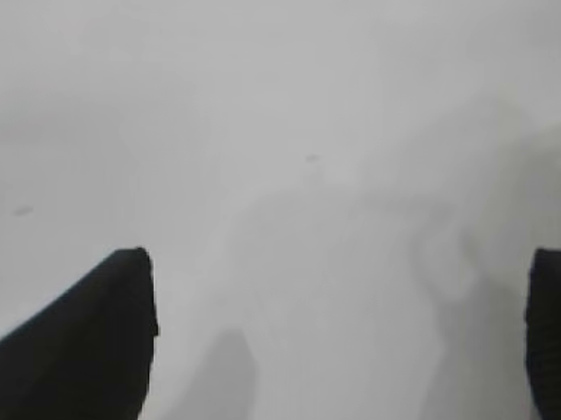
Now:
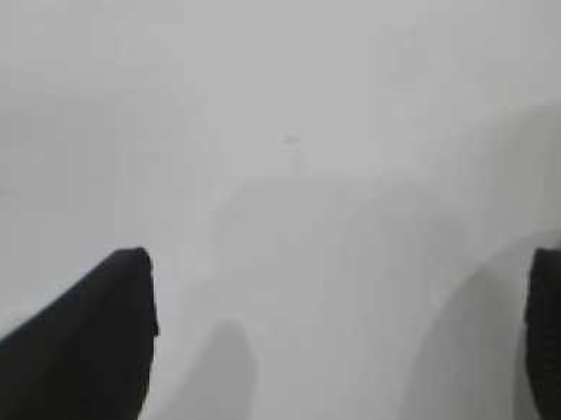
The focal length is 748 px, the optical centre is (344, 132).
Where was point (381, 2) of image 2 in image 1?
[397, 22]
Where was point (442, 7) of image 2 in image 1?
[456, 28]
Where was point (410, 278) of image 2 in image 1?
[425, 293]
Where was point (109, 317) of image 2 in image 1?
on the gripper
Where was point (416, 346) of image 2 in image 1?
[431, 360]
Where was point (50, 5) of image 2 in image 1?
[78, 25]
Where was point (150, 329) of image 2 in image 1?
on the gripper
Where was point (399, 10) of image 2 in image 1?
[414, 31]
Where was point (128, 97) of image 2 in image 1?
[152, 115]
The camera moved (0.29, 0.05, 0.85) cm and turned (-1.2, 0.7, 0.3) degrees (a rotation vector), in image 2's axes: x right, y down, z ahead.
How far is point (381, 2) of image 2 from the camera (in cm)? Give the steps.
In image 1: (397, 22)
Lens distortion: small
Without the rotation = (397, 22) rotated by (1.2, -0.7, -0.3) degrees = (387, 6)
Disparity in x = 387 - 381 = 6 px, too small to triangulate
Depth ~ 36.5 cm
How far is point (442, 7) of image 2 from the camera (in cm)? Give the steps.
In image 1: (456, 28)
Lens distortion: small
Without the rotation = (456, 28) rotated by (1.2, -0.7, -0.3) degrees = (446, 12)
Disparity in y = 12 - 7 = 5 px, too small to triangulate
Depth ~ 38.1 cm
